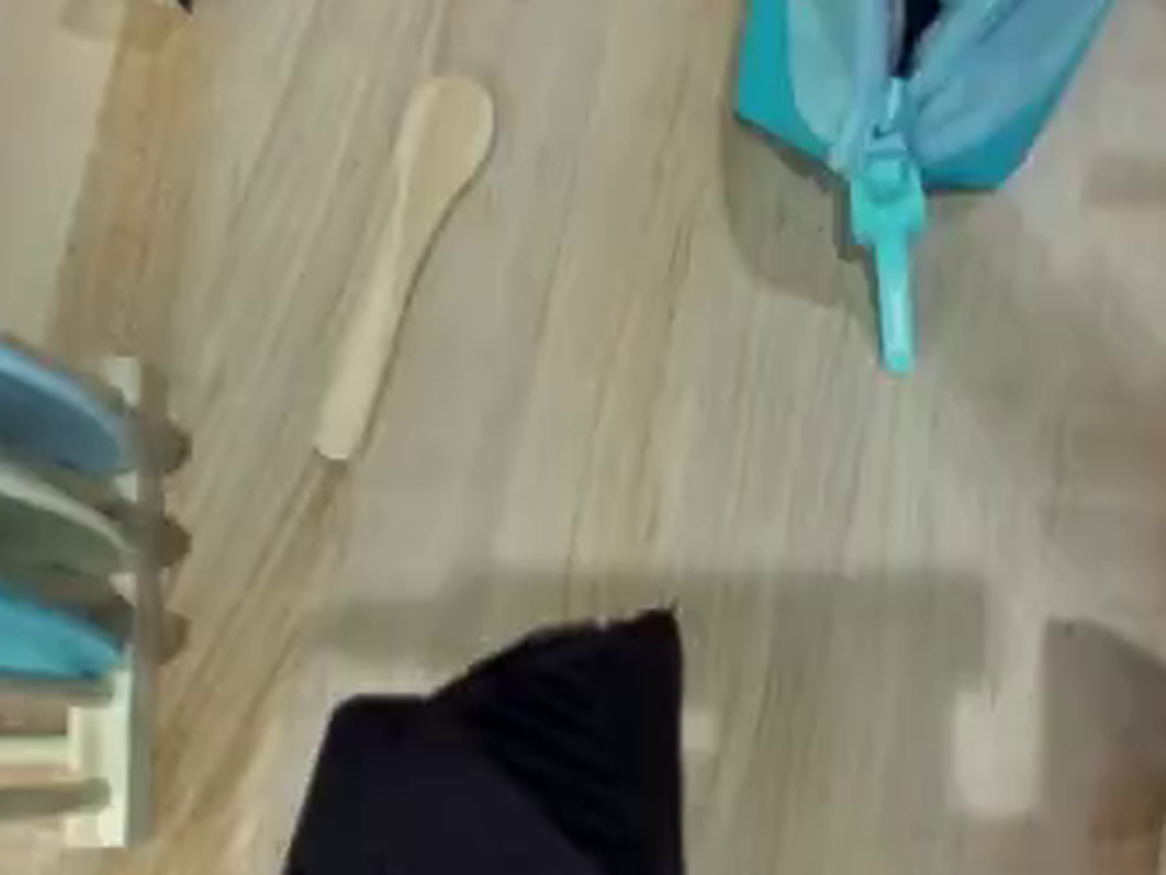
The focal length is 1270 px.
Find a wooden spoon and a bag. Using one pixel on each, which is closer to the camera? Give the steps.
Wooden spoon: at (442, 138), depth ≈ 34.9 cm
Bag: at (912, 103), depth ≈ 29.1 cm
Comparison: 29.1 < 34.9
Answer: bag
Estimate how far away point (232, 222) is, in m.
0.354
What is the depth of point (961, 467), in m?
0.336
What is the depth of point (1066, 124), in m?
0.346
